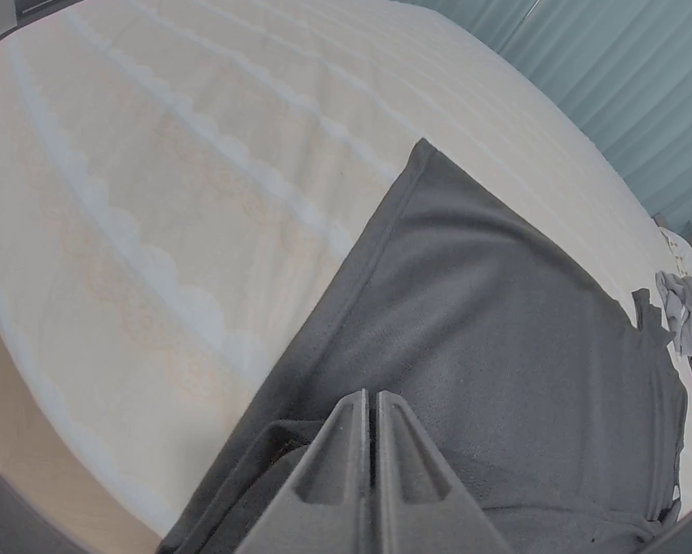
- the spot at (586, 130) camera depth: 0.96 metres
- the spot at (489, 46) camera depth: 0.98 metres
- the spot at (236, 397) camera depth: 0.10 metres
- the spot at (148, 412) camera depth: 0.09 metres
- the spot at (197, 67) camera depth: 0.17 metres
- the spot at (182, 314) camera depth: 0.11 metres
